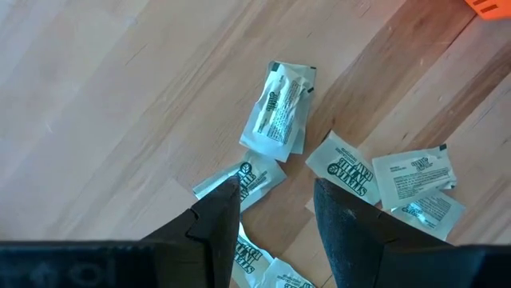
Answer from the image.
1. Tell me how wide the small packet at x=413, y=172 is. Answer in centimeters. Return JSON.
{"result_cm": 3.2}
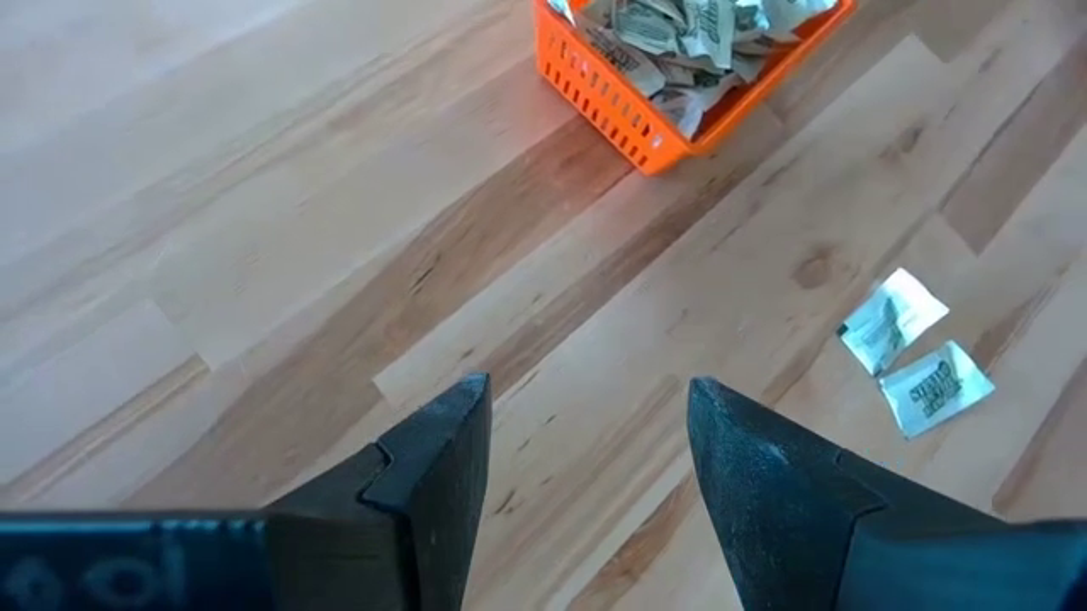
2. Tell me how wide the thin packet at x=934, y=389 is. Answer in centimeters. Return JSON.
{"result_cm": 3.7}
